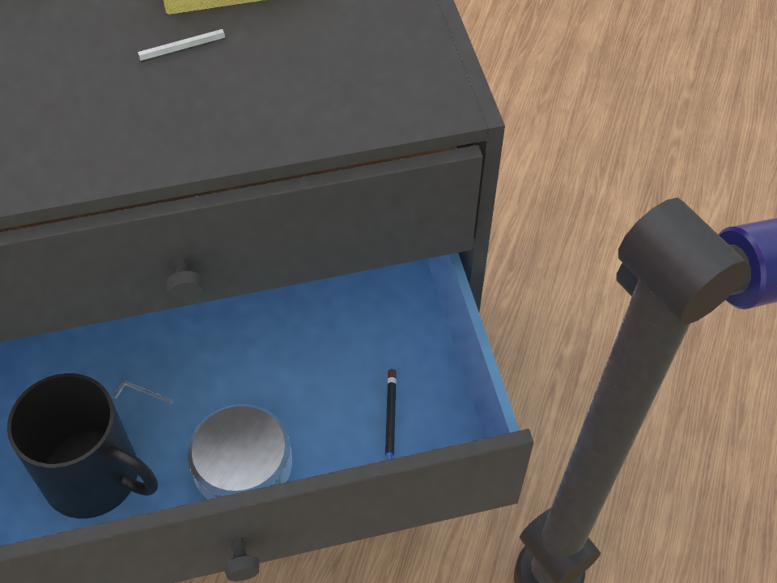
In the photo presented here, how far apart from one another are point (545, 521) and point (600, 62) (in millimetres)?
792

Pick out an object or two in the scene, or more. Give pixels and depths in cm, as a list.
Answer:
- mug (70,432): 92.3 cm
- hex key (141,389): 95.6 cm

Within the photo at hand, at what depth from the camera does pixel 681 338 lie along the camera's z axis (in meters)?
0.732

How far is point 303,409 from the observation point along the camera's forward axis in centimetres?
95.0

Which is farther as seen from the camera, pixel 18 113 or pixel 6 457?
pixel 6 457

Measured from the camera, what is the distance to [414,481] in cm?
81.2

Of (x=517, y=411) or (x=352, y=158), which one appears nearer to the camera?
(x=352, y=158)

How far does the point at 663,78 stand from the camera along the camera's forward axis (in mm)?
1573

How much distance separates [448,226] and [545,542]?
36.7 centimetres

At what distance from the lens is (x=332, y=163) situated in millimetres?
773

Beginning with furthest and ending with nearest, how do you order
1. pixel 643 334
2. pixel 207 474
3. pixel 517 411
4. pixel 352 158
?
pixel 517 411 → pixel 207 474 → pixel 352 158 → pixel 643 334

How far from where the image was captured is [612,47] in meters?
1.608

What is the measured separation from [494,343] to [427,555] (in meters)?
0.283

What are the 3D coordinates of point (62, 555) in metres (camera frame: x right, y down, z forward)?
(-0.233, 0.189, 0.770)

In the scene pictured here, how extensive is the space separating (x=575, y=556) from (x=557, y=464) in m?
0.201

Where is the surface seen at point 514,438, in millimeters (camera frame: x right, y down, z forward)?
(94, 110, 807)

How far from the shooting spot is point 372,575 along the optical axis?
115.5cm

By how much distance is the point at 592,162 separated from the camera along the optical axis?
1.482 metres
